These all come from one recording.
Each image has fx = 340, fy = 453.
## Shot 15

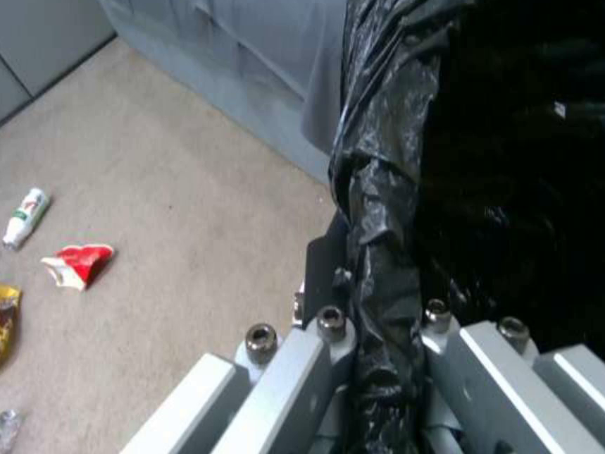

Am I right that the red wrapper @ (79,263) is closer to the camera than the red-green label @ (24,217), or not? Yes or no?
yes
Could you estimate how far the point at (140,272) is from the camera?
approx. 741 millimeters
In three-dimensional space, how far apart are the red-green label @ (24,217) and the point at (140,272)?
approx. 444 millimeters
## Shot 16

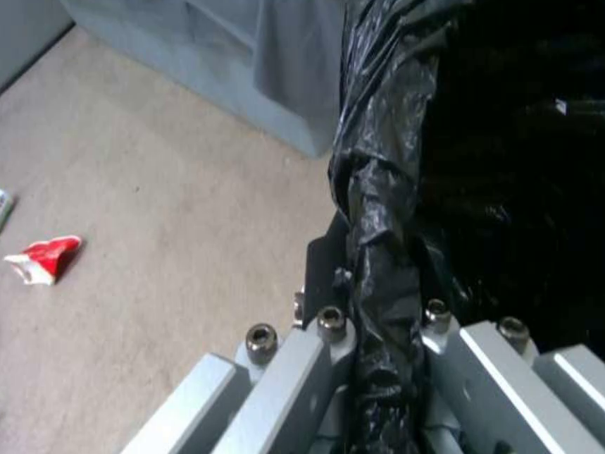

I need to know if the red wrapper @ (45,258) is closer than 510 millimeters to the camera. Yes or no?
no
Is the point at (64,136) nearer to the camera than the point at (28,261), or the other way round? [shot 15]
the point at (28,261)
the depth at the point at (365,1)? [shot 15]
approx. 140 millimeters
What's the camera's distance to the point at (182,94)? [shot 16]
approx. 917 millimeters
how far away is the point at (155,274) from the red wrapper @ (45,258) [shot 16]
approx. 277 millimeters
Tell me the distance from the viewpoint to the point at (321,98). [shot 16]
approx. 508 millimeters
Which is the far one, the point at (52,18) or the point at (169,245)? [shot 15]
the point at (52,18)
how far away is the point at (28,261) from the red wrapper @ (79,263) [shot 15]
approx. 240 millimeters
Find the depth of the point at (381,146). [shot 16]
approx. 119 millimeters
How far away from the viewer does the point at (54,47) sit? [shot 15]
approx. 1392 millimeters
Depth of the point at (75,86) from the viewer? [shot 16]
approx. 1180 millimeters
